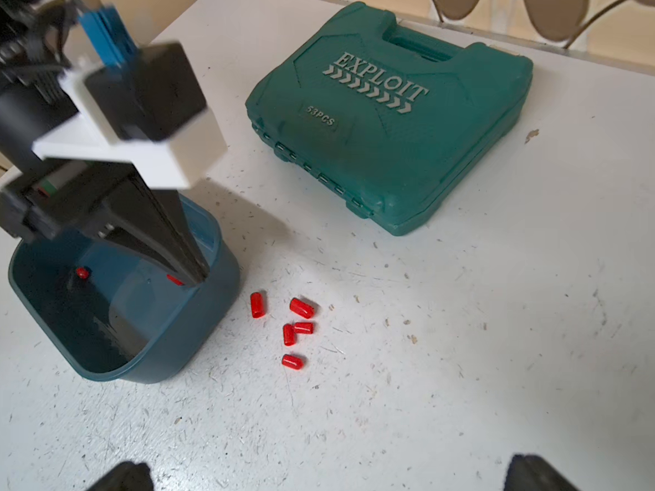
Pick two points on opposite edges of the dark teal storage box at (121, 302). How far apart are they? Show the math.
Actual size ≈ 18.2 cm
Opposite edges: (39, 325), (239, 271)
Size in the image = √((239 − 39)² + (325 − 271)²) = 207 px
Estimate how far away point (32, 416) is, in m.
0.380
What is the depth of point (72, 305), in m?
0.412
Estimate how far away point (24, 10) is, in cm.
18.3
